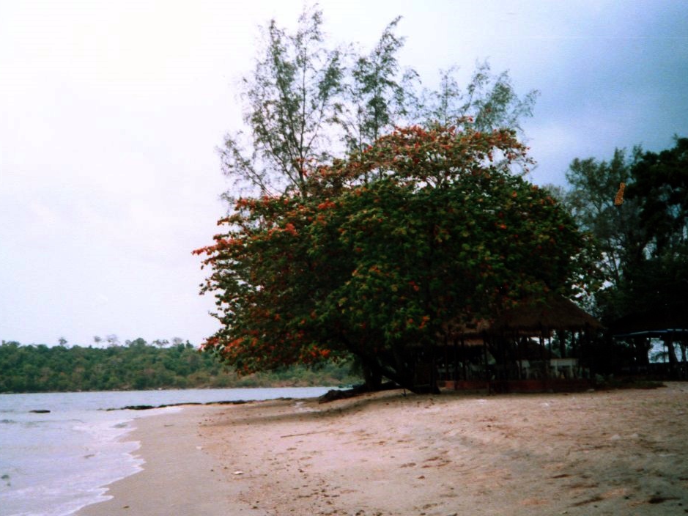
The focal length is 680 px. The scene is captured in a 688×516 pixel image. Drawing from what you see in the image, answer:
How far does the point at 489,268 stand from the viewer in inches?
704

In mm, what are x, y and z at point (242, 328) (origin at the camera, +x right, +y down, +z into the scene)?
(-3248, 2251, 21555)

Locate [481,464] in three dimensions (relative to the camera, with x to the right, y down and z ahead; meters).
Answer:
(1.71, 2.56, 8.46)

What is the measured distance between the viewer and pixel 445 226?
18.7m

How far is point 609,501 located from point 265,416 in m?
18.4

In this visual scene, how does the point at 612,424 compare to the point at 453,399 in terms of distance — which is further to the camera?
the point at 453,399

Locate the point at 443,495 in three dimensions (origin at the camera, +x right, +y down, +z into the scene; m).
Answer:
(1.05, 2.49, 7.17)

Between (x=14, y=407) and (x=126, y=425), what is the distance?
37014 mm

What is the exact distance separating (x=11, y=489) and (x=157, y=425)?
43.2 ft

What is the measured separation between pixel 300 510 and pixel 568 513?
288 centimetres

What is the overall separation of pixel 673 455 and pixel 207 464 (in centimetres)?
783

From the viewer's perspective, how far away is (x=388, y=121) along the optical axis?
2836 centimetres

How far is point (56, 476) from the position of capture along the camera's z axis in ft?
44.6

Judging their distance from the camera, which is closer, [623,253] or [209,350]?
[209,350]

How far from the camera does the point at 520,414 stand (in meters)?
12.0

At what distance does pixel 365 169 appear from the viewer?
22006 mm

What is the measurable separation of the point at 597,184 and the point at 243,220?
2284 centimetres

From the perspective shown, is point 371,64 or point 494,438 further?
point 371,64

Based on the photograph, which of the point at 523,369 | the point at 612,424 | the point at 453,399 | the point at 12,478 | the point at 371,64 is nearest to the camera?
the point at 612,424

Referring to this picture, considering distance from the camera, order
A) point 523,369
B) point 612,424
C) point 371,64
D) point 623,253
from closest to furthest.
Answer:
point 612,424 → point 523,369 → point 371,64 → point 623,253

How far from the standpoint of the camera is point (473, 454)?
9137mm

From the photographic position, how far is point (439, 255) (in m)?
19.1

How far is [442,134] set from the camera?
70.5 feet
